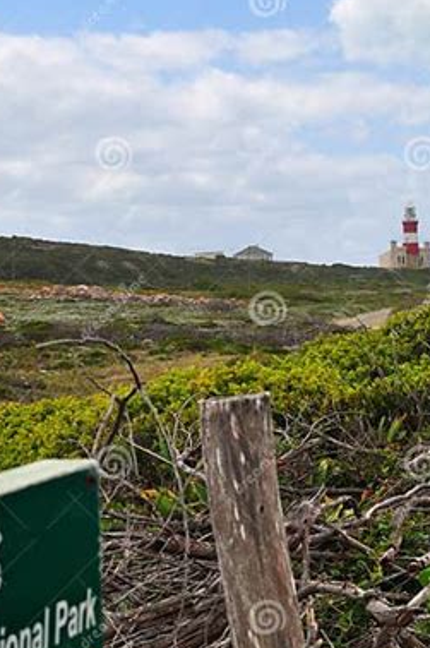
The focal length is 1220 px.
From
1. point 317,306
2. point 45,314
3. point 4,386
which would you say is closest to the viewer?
point 4,386

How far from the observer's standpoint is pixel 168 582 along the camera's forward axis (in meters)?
4.61

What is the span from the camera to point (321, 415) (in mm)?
6803

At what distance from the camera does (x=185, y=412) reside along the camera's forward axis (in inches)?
259

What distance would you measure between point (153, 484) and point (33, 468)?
13.5 ft

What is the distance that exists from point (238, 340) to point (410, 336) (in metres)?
14.6

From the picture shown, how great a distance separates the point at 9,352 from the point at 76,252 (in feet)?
129

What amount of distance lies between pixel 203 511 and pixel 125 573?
854 mm

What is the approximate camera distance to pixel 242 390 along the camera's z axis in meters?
7.03

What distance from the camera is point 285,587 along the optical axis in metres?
3.05

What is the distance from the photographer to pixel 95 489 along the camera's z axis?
2.18m

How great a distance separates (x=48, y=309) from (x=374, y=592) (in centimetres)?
2934

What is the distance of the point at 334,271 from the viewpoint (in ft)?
222

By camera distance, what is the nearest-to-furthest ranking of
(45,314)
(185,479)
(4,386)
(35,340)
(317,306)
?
(185,479)
(4,386)
(35,340)
(45,314)
(317,306)

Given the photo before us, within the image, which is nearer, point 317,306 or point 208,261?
point 317,306

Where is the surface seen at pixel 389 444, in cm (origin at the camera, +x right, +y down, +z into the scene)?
(98, 68, 687)

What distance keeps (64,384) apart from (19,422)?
38.2ft

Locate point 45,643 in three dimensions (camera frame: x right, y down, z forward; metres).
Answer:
(-0.29, 0.55, 2.06)

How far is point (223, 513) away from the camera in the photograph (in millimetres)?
3081

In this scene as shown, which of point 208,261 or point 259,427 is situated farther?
point 208,261

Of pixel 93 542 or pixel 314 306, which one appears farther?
pixel 314 306

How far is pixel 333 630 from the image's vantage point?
478 centimetres

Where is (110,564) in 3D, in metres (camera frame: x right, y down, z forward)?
(-0.42, 0.97, 4.87)
